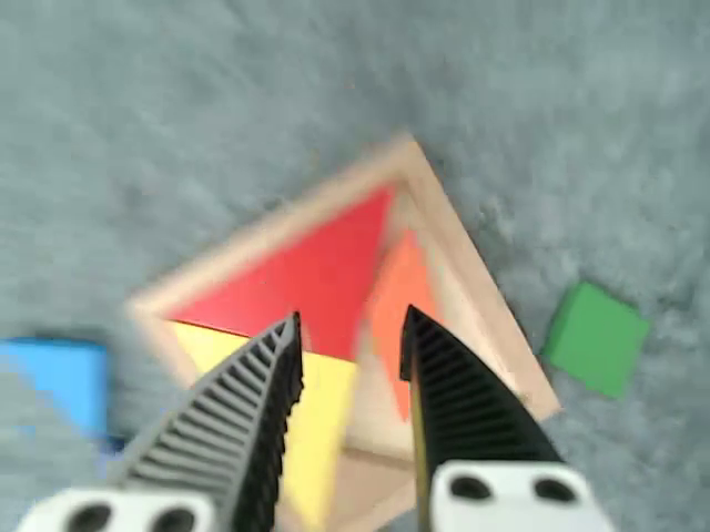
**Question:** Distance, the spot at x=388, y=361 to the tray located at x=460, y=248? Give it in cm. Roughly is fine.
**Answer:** About 5 centimeters, straight-line.

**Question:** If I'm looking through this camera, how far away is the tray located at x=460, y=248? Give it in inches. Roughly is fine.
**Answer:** 8 inches, roughly.

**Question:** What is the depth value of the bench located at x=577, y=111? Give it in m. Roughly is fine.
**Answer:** Maybe 0.20 meters.

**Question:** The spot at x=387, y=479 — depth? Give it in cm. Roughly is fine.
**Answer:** About 20 centimeters.

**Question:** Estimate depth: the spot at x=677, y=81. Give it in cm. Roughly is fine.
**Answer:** 20 centimeters from the camera.

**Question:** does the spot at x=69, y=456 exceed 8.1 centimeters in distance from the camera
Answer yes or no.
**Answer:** yes

